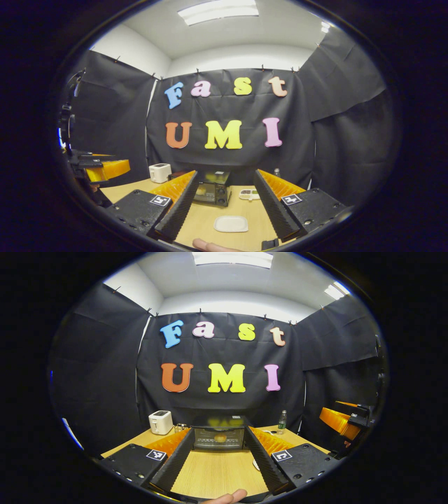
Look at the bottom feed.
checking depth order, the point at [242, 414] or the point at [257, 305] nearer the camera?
The point at [242, 414]
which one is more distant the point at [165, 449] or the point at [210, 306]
The point at [210, 306]
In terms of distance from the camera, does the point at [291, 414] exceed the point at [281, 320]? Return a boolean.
False
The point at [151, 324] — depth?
Approximately 89.1 centimeters
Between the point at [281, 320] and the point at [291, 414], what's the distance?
Approximately 129.9 centimeters
